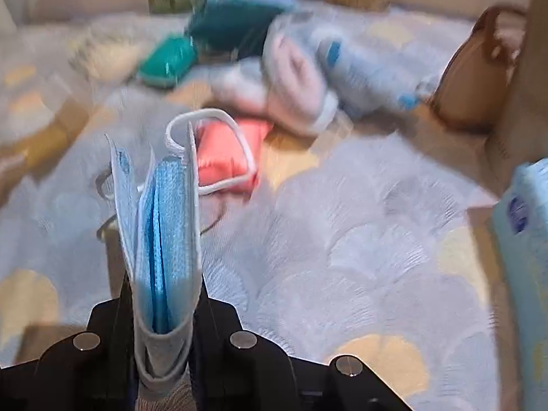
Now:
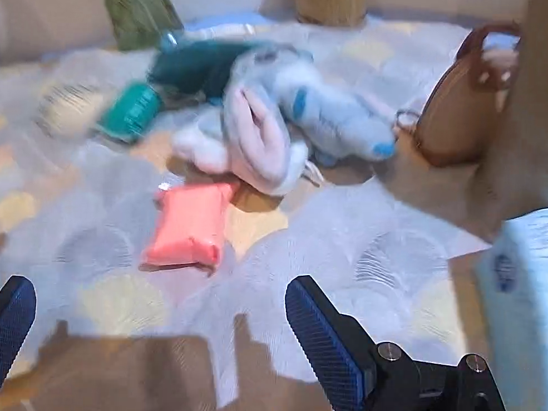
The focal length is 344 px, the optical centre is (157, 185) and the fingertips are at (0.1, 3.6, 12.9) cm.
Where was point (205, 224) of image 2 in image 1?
[245, 150]
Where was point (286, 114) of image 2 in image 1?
[321, 62]
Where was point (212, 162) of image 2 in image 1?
[252, 99]
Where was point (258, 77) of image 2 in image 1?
[297, 30]
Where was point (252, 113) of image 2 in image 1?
[291, 58]
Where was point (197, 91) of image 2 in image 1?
[233, 49]
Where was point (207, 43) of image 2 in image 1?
[247, 1]
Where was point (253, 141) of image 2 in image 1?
[292, 80]
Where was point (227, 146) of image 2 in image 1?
[266, 86]
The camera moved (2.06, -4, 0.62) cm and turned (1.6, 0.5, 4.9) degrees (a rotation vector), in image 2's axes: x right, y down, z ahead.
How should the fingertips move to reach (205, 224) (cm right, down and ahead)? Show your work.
In image 1: (245, 150)
Lens distortion: small
Without the rotation = (245, 150) rotated by (-1.6, -0.5, -4.9) degrees = (239, 153)
Parallax in y = 153 - 224 = -71 px
Pixels from centre = 153 - 185 = -32 px
Depth = (focal length × move down - pixels from centre × move ahead) / parallax = (344 × (-4) - (-32) × 0.62) / (-71) = (-1376 - (-19.84)) / (-71) = -1356.16 / (-71) = 19.1 cm
Right of the camera = (x - centre x) × depth / focal length = (205 - 157) × 19.1 / 344 = 2.7 cm
Down from the camera = (y - centre y) × depth / focal length = (224 - 185) × 19.1 / 344 = 2.2 cm
Offset = (right, down, depth) - fingertips = (2.7, 2.2, 19.1) - (0.1, 3.6, 12.9) = (2.6, -1.4, 6.2) cm
Between the fingers? no
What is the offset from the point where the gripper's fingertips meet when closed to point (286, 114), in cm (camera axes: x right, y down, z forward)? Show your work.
In image 1: (321, 62)
Lens distortion: too large to triangulate
Depth by eye ≈ 18.9 cm
Right of the camera ≈ 7.6 cm
Down from the camera ≈ -4.2 cm
Offset = (right, down, depth) - fingertips = (7.6, -4.2, 18.9) - (0.1, 3.6, 12.9) = (7.5, -7.8, 6.0) cm
Between the fingers? no
